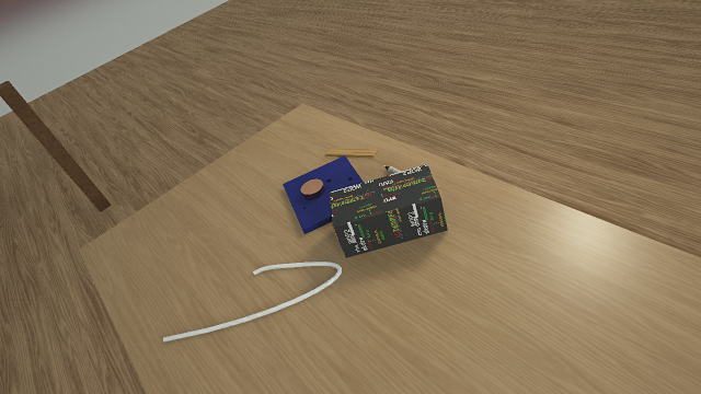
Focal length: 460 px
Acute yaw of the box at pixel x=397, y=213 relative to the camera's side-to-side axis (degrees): 6 deg
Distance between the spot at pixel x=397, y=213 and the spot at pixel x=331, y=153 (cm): 26.0 cm
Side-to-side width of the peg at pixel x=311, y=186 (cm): 3.5 cm
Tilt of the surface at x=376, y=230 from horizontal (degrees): 90 deg
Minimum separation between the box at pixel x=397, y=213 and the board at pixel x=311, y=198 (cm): 1.1 cm
